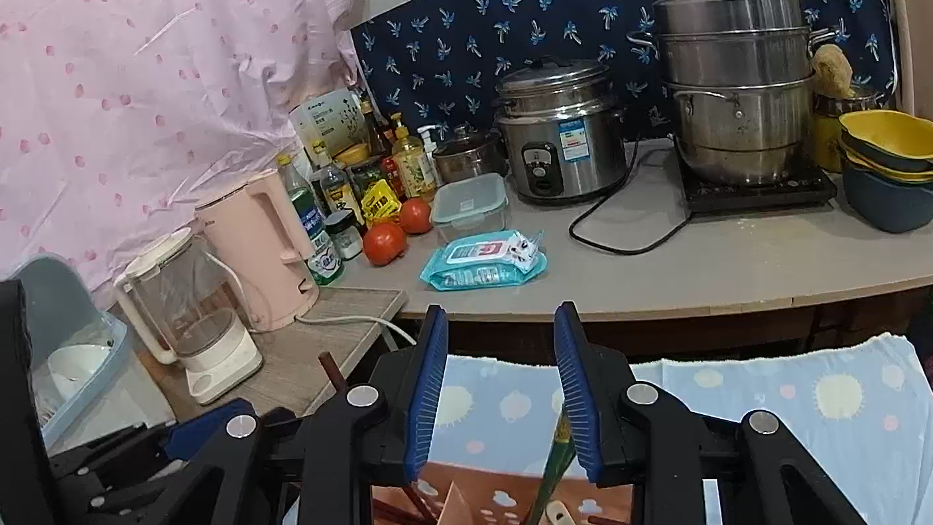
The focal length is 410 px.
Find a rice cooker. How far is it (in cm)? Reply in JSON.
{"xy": [558, 142], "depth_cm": 74.0}
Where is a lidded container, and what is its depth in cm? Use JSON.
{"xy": [470, 200], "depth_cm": 78.2}
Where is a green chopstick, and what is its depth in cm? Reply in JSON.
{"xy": [545, 487], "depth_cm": 18.6}
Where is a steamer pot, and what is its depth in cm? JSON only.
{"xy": [735, 77], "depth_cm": 51.3}
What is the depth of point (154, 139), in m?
0.55
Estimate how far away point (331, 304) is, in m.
0.63
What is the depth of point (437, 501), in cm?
24.9
